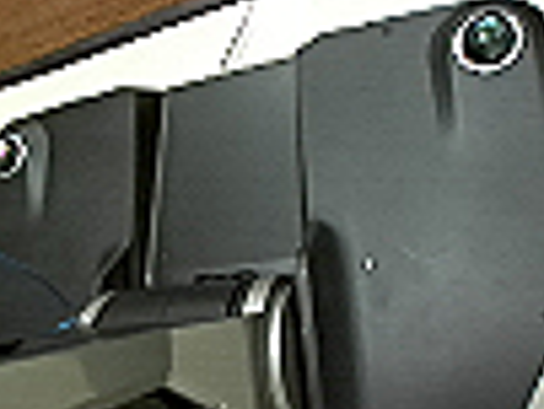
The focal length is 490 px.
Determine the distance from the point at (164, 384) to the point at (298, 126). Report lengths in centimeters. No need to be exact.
30 centimeters.
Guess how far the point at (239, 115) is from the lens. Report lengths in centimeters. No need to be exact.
54 centimeters.
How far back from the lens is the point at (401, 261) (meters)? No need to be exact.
0.41 meters.
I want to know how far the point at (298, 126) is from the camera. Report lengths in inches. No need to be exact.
20 inches.
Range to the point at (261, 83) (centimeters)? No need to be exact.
54 centimeters.
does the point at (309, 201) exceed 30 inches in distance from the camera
No.
